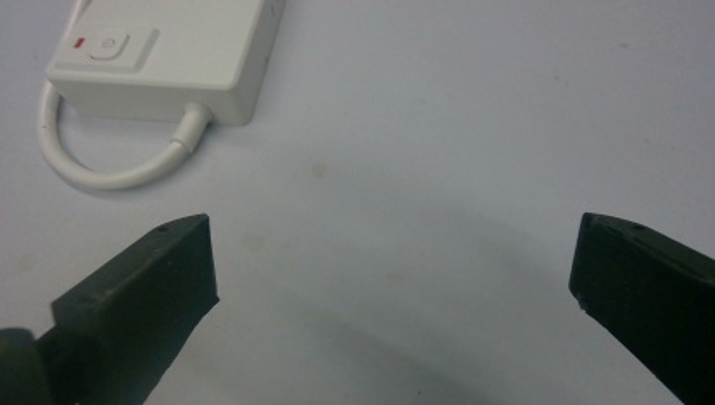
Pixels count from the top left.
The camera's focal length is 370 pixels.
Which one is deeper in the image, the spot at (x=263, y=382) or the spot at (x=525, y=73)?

The spot at (x=525, y=73) sits farther back.

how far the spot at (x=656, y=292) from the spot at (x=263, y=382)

About 11.4 centimeters apart.

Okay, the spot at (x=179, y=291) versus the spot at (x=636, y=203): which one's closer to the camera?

Closer: the spot at (x=179, y=291)

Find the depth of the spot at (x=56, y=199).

I'd estimate 15.8 centimeters.

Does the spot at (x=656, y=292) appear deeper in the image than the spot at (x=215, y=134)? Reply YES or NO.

NO

